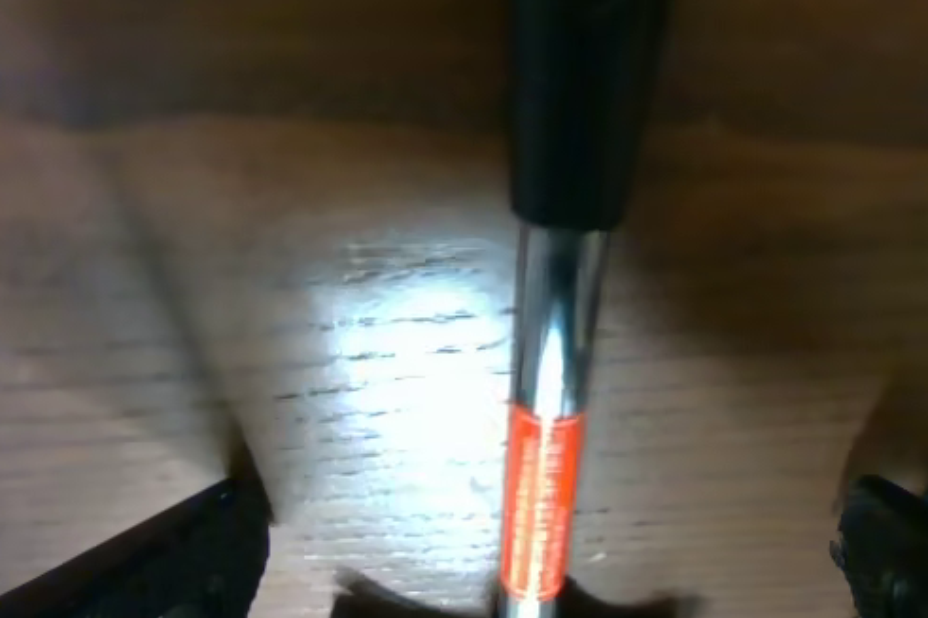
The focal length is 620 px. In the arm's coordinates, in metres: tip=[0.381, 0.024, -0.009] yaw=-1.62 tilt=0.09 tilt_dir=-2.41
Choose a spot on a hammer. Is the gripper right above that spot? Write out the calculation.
Hammer: pixel (550, 437)
Where the gripper would land: (539, 528)
Offset right in the picture ≈ 0.002 m
Offset up in the picture ≈ 0.023 m
Picture right, in the arm's axes = (cos(yaw), sin(yaw)) = (cos(-1.62), sin(-1.62)) = (-0.049, -0.999)
Picture up, in the arm's axes = (-sin(yaw), cos(yaw)) = (0.999, -0.049)
Move = offset right * picture right + offset up * picture up = 0.002 * (-0.049, -0.999) + 0.023 * (0.999, -0.049) = (0.023, -0.003) m
Target = tip + move = (0.381, 0.024) + (0.023, -0.003) = (0.404, 0.021) m
Distance to move = sqrt(0.023^2 + (-0.003)^2) = 0.023 m
Lined up (within 0.02 m)? 0.023 >= 0.02, so no
